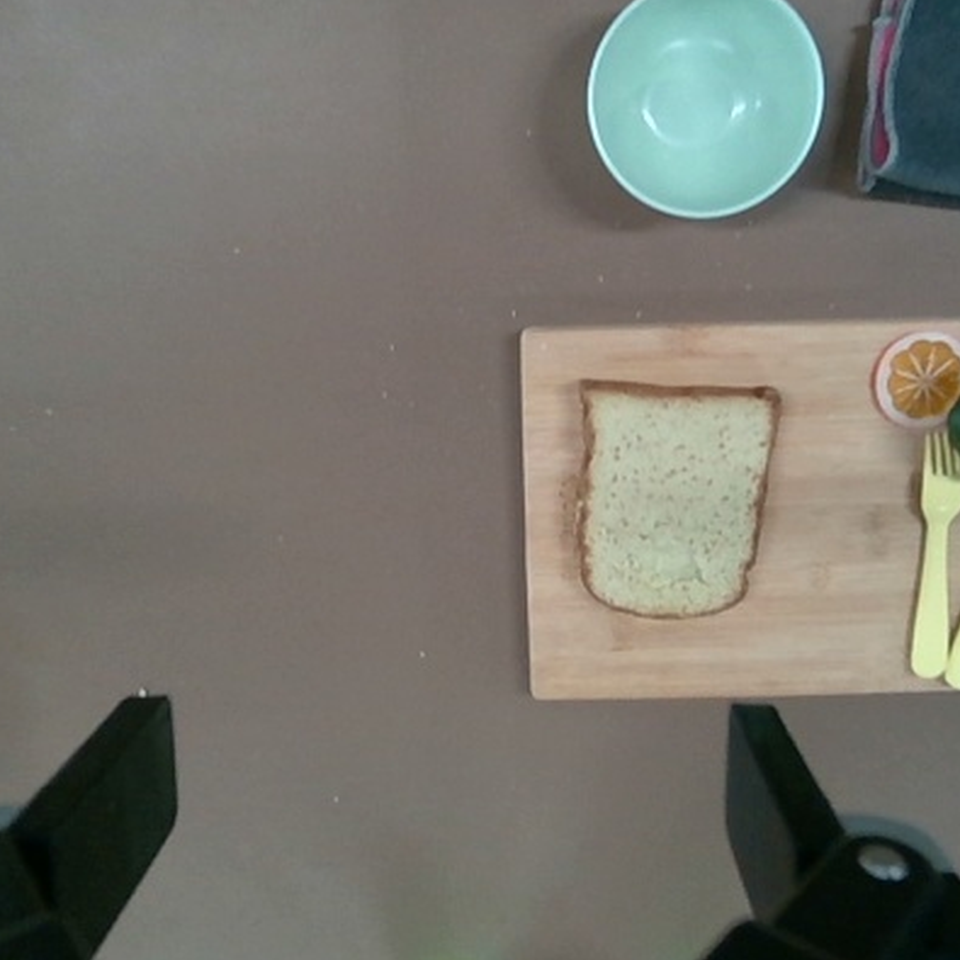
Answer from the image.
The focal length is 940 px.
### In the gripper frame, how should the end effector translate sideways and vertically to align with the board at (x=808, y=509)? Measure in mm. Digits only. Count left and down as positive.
[-188, 63]

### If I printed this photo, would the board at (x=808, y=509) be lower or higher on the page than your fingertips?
higher

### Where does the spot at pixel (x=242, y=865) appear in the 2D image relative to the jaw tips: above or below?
below

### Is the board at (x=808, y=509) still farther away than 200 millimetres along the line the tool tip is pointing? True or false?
true

